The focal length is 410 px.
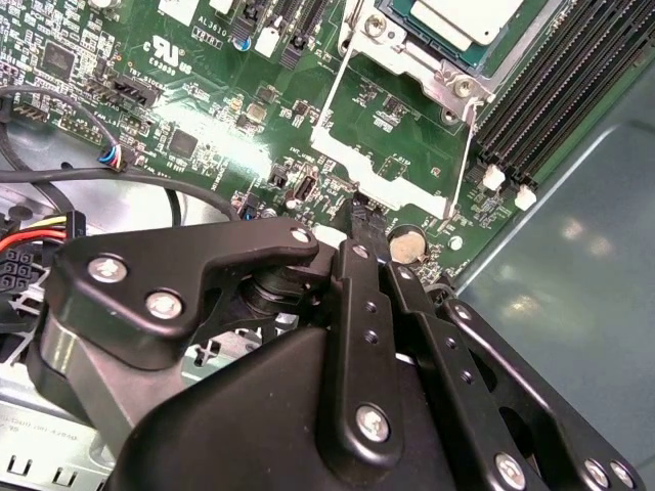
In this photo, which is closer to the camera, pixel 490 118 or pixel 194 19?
pixel 194 19

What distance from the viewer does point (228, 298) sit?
0.344 ft

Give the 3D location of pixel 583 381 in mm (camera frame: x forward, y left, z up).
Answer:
(222, -142, -77)

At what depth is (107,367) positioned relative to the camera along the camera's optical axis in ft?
0.218

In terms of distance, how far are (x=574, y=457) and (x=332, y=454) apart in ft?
0.187

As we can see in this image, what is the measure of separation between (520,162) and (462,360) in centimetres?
13.5

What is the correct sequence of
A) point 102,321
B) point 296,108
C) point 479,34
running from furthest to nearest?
point 296,108 → point 479,34 → point 102,321

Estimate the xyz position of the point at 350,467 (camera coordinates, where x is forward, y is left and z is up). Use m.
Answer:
(0.059, -0.004, -0.033)

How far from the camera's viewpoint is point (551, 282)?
0.179 m

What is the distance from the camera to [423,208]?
8.10 inches

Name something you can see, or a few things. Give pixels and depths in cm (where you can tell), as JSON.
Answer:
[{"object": "silver cpu cover", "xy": [415, 59], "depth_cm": 16.7}, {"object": "thin wire locking lever", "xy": [470, 142]}]

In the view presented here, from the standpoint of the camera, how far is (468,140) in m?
0.190

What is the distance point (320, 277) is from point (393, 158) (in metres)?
0.100

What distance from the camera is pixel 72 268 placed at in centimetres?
6.7

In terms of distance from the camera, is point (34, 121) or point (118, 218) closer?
point (34, 121)

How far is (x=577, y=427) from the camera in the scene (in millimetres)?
94

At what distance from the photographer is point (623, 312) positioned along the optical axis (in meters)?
0.185

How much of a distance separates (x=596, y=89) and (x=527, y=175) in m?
0.046
